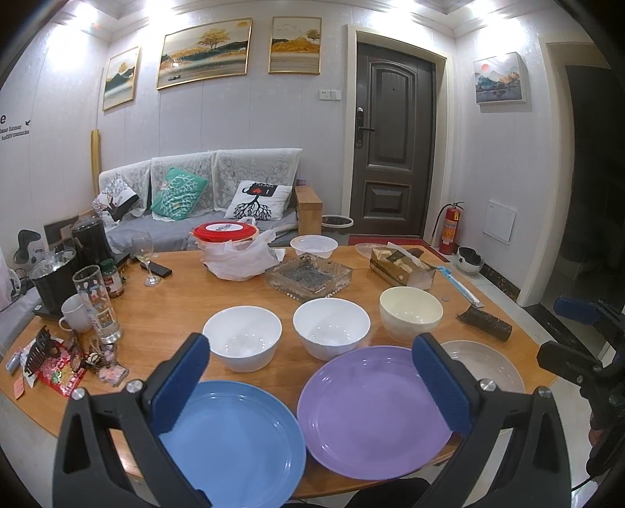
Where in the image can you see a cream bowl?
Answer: <411, 312>
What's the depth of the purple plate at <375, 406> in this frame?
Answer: 271 millimetres
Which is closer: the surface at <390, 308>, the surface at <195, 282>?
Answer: The surface at <390, 308>
